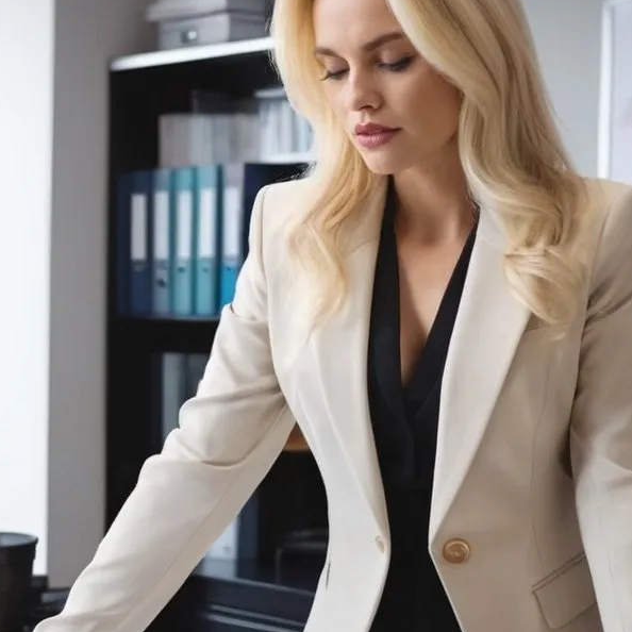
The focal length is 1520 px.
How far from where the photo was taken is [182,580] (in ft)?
5.59

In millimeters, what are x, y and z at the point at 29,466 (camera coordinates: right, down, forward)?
(-712, 373, 3735)

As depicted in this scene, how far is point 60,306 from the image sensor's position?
3.71 m

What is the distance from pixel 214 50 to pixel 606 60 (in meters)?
0.90

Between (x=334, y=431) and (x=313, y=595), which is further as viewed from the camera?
(x=313, y=595)

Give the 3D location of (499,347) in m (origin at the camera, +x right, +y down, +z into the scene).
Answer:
(0.20, 0.03, 1.65)

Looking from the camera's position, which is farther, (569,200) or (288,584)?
(288,584)

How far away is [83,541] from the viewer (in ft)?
12.3

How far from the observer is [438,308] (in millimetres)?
1757

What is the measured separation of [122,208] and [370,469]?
89.8 inches

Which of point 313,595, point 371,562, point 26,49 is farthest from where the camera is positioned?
point 26,49

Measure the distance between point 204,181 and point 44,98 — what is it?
1.52ft

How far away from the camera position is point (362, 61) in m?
1.73

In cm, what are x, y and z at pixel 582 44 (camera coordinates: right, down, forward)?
(58, -59, 337)

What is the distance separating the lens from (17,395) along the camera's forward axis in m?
3.77

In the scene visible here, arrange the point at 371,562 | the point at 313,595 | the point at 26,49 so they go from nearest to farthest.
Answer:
the point at 371,562, the point at 313,595, the point at 26,49

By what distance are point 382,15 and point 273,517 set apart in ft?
6.47

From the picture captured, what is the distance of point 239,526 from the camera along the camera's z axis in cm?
350

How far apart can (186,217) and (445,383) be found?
2.10 meters

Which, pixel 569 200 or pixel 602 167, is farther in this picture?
pixel 602 167

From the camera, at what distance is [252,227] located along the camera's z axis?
190 centimetres

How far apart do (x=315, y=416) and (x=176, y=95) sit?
2.40 metres

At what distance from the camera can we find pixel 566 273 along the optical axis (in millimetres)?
1631
